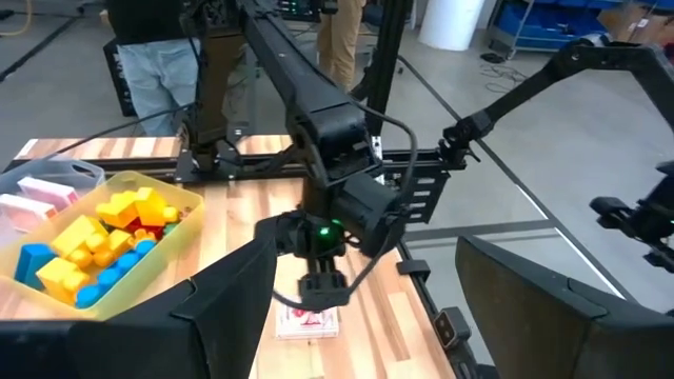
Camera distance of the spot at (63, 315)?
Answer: 0.5m
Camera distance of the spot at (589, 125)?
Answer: 3.3m
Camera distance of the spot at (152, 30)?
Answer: 1.3m
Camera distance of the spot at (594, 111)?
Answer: 3.6m
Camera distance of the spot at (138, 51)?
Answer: 1.3m
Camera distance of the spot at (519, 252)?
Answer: 1.9m
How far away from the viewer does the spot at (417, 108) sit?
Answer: 3.1m
